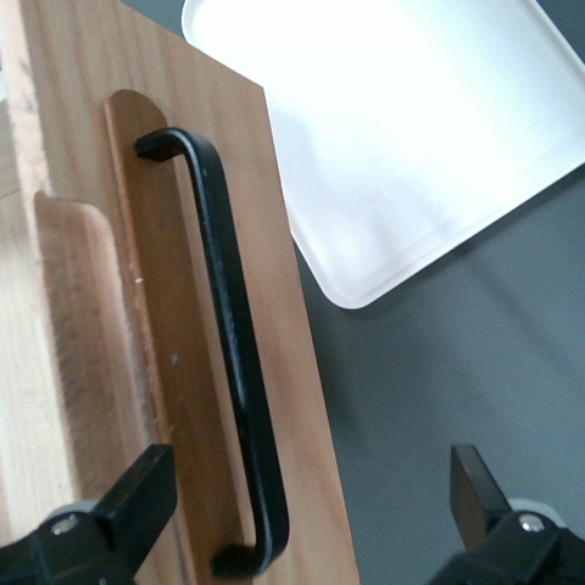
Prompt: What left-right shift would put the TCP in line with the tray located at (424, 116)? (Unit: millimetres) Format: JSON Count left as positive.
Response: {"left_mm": -81}

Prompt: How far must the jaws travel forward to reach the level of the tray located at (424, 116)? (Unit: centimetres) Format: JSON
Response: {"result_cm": 26.0}

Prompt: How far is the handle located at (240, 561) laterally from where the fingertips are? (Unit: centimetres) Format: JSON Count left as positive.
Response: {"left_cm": 2.5}

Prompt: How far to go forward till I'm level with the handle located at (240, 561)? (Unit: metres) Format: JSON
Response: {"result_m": 0.008}

